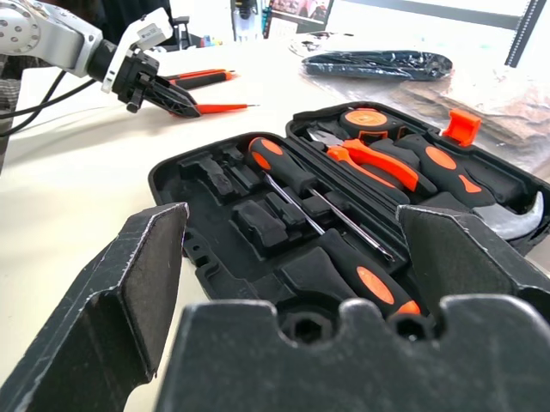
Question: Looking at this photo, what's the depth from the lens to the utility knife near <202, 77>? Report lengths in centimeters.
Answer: about 54.2 cm

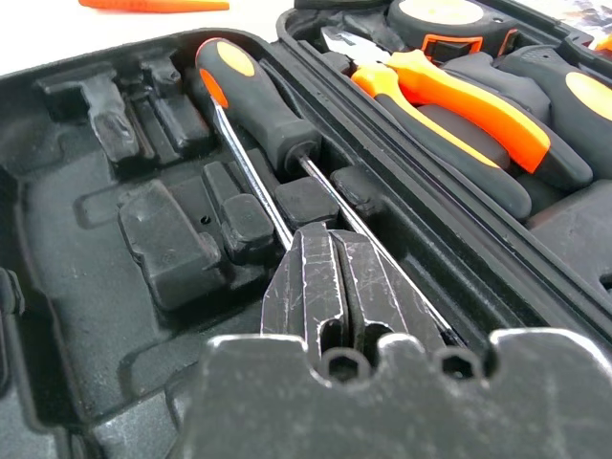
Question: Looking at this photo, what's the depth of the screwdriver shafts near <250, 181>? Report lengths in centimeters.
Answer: about 13.6 cm

